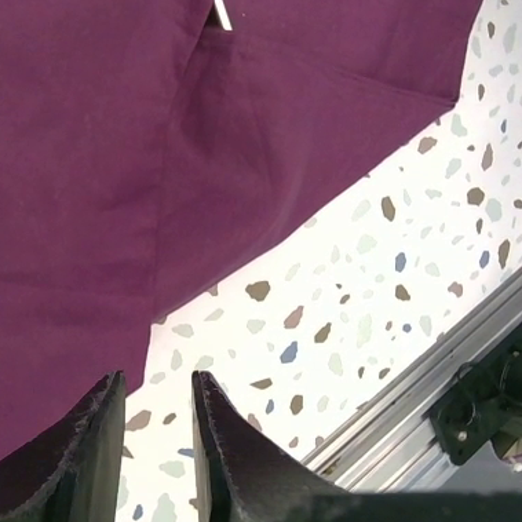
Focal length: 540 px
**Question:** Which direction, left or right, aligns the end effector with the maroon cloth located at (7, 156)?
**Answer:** left

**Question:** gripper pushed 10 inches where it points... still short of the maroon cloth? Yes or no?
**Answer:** no

